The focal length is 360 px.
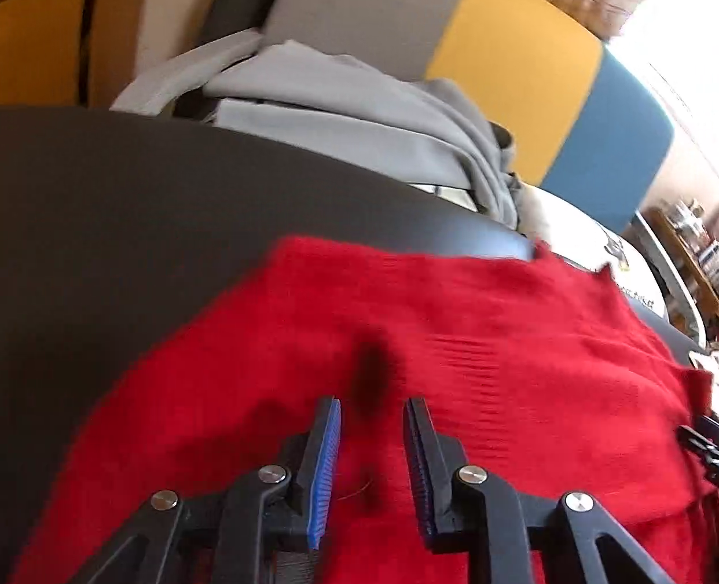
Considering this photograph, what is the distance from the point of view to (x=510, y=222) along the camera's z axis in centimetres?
66.7

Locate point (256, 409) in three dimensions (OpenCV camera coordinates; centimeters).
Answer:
(-4.1, 4.6, 13.3)

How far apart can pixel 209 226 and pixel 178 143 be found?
0.383 feet

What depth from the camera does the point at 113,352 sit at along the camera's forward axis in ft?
0.470

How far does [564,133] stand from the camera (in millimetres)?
718

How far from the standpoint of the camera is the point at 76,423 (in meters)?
0.115

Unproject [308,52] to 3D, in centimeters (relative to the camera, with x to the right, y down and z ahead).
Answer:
(-10.2, -46.1, 57.2)

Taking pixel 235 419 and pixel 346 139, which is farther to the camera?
pixel 346 139

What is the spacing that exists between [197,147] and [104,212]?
0.107m

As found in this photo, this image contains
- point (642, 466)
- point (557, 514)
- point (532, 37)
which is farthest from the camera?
point (532, 37)

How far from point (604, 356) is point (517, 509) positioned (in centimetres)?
21.8

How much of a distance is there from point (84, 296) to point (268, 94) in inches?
18.10

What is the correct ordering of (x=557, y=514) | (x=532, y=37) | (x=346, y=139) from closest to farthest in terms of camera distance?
(x=557, y=514) < (x=346, y=139) < (x=532, y=37)

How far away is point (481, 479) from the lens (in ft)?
0.234

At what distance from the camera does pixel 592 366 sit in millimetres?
199

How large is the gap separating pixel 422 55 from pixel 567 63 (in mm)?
359

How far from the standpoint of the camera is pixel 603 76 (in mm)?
623

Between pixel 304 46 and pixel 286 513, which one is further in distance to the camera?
pixel 304 46

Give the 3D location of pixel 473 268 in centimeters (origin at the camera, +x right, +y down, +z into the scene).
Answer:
(7.8, -1.6, 23.6)

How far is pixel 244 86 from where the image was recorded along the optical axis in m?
0.482

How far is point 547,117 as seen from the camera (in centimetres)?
70.0

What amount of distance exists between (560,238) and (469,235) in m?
0.447

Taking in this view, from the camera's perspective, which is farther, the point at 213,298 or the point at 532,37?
the point at 532,37
